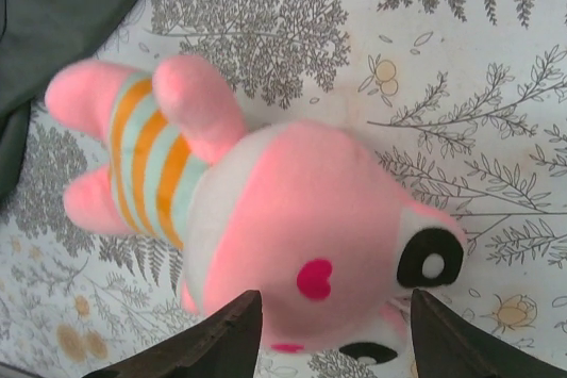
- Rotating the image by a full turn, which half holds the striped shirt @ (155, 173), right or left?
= left
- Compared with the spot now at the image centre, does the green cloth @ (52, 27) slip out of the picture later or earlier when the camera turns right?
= earlier
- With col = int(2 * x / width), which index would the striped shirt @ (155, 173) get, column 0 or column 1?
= column 0
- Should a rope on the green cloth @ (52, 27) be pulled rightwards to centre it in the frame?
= yes
